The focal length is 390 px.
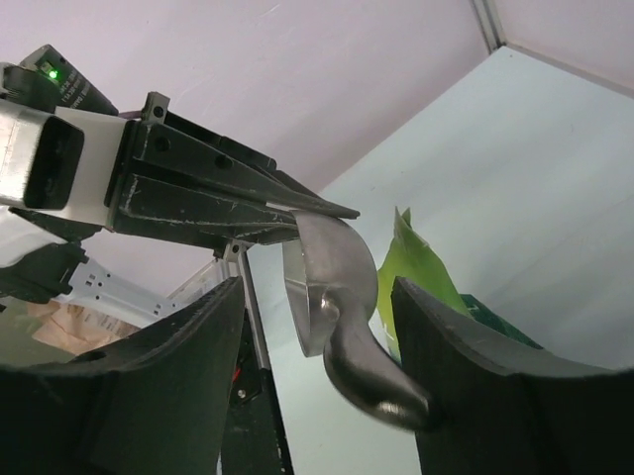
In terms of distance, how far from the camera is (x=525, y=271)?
0.518 meters

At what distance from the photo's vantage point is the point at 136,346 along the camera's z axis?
0.268 ft

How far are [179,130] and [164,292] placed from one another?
34.13 inches

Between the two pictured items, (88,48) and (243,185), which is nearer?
(243,185)

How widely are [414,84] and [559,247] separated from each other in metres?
0.483

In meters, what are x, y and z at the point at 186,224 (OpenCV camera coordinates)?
(-0.080, -0.009, 0.229)

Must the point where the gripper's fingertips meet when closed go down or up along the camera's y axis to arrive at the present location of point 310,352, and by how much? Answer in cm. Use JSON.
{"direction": "down", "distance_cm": 4.4}

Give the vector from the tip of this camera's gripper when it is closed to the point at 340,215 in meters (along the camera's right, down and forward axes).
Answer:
(0.012, -0.032, 0.083)

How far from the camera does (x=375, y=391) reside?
102mm

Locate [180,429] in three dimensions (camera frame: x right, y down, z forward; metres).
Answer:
(-0.029, 0.040, 0.080)

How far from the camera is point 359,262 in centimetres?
20.5

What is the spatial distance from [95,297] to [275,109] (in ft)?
1.572

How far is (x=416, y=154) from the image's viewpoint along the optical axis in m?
0.767

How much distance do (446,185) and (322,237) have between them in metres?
0.530

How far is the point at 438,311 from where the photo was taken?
10.5 centimetres

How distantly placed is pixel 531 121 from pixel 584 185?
0.167 metres

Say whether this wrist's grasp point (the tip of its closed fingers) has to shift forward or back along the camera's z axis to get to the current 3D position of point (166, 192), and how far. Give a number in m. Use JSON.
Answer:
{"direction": "forward", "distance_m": 0.063}

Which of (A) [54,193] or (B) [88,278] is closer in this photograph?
(A) [54,193]

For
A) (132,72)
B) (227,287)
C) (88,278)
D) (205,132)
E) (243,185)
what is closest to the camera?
(227,287)

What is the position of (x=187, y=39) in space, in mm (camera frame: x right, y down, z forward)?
(-232, -348, 665)

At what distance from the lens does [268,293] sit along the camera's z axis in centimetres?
80.7

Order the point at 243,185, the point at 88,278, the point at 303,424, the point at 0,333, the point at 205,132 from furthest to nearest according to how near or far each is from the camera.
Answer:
the point at 0,333 → the point at 303,424 → the point at 88,278 → the point at 205,132 → the point at 243,185

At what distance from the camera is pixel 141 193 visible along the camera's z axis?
20.6 cm

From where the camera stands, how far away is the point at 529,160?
1.981 ft

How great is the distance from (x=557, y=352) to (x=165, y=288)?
881 mm

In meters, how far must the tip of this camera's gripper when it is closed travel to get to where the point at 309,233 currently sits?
0.062

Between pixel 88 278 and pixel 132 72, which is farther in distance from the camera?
pixel 132 72
